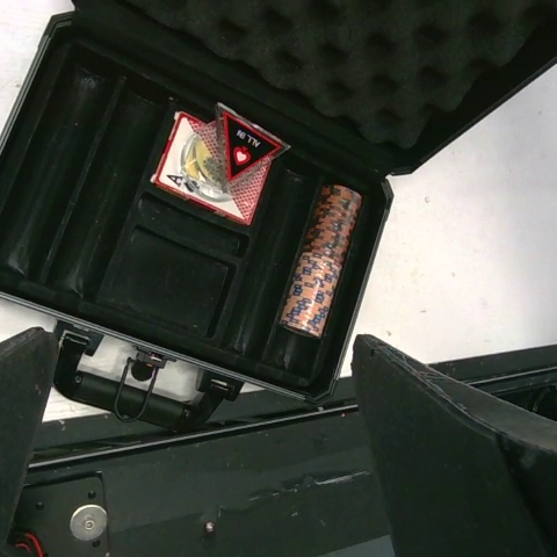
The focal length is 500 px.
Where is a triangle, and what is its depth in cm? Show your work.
Pixel: (251, 145)
Endpoints: (221, 114), (256, 164)
Apparent size = √((256 − 221)² + (164 − 114)²) = 61 px
Real size ≈ 4.8 cm
Depth = focal length × real size ÷ apparent size = 500 × 4.8 ÷ 61 = 39.3 cm
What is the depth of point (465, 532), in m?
0.080
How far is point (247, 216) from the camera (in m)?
0.435
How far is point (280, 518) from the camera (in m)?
0.470
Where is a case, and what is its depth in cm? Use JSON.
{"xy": [367, 78], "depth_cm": 40.7}
